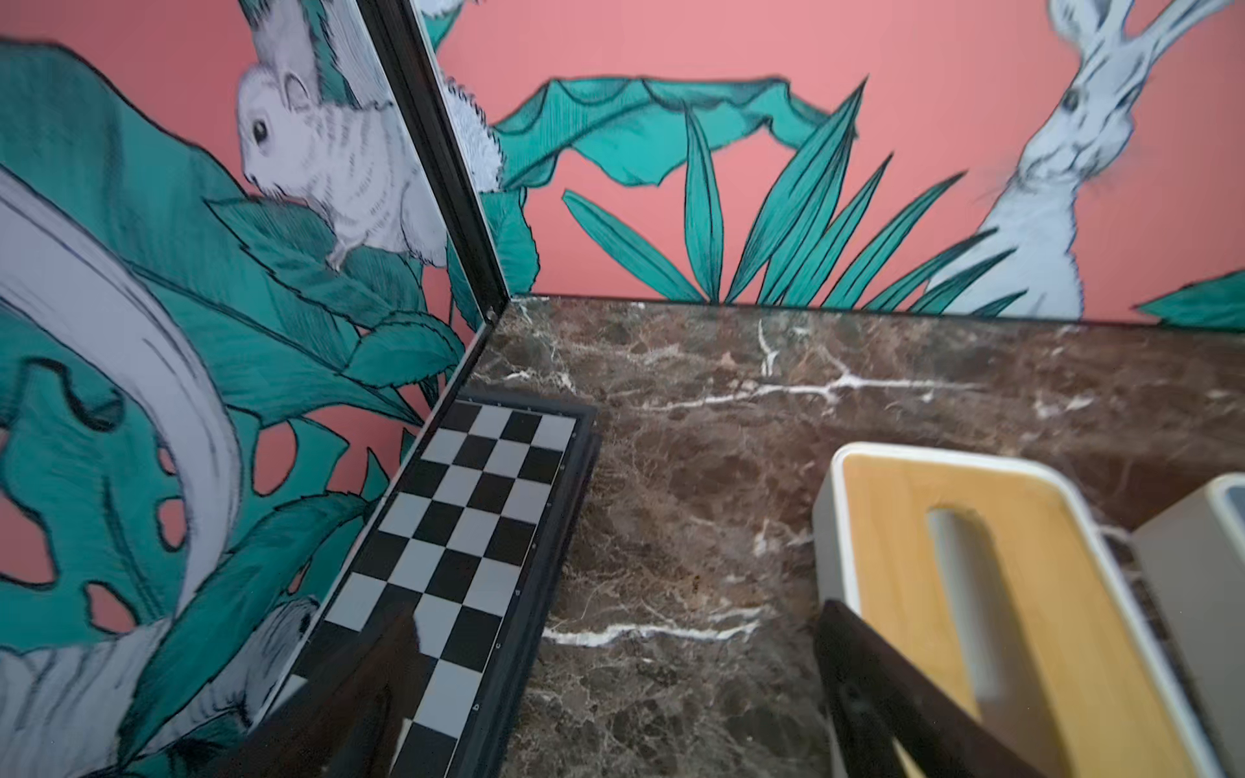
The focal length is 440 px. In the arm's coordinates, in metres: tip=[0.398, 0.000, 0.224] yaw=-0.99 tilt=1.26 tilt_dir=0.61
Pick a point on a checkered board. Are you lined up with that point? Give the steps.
Checkered board: at (463, 539)
Spot straight below the gripper: (642, 756)
Gap right in the image ≈ -0.112 m
Gap up in the image ≈ 0.102 m
Image right, in the arm's axes = (cos(yaw), sin(yaw)) = (cos(-0.99), sin(-0.99)) = (0.549, -0.836)
Image up, in the arm's axes = (-sin(yaw), cos(yaw)) = (0.836, 0.549)
Move = gap right × image right + gap up × image up = -0.112 × (0.549, -0.836) + 0.102 × (0.836, 0.549) = (0.024, 0.150) m
Target = tip + move = (0.398, 0.000) + (0.024, 0.150) = (0.422, 0.150) m
Distance to move = √(0.024² + 0.150²) = 0.152 m
Lined up (within 0.02 m)? 0.152 ≥ 0.02, so no
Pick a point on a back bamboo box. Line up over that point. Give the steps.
Back bamboo box: at (1050, 571)
Spot straight below the gripper: (642, 756)
Gap right in the image ≈ 0.222 m
Gap up in the image ≈ 0.065 m
Image right, in the arm's axes = (cos(yaw), sin(yaw)) = (cos(-0.99), sin(-0.99)) = (0.549, -0.836)
Image up, in the arm's axes = (-sin(yaw), cos(yaw)) = (0.836, 0.549)
Move = gap right × image right + gap up × image up = 0.222 × (0.549, -0.836) + 0.065 × (0.836, 0.549) = (0.176, -0.150) m
Target = tip + move = (0.398, 0.000) + (0.176, -0.150) = (0.574, -0.150) m
Distance to move = √(0.176² + (-0.150)²) = 0.231 m
Lined up to begin with (within 0.02 m)? 0.231 ≥ 0.02, so no
